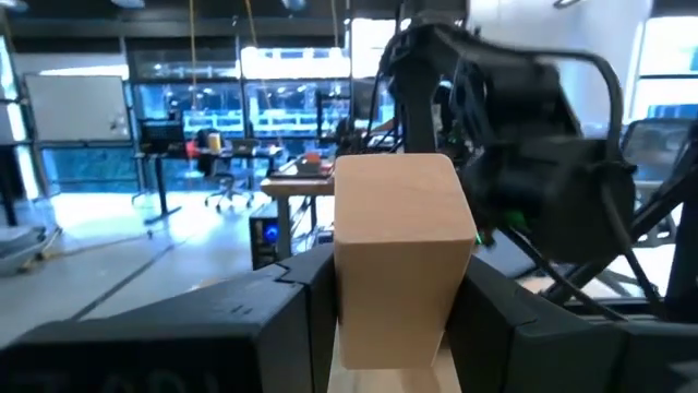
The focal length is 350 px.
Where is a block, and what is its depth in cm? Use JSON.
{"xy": [406, 229], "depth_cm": 7.5}
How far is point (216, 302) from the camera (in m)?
0.06
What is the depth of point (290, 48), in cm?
406.2
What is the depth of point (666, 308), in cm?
49.6
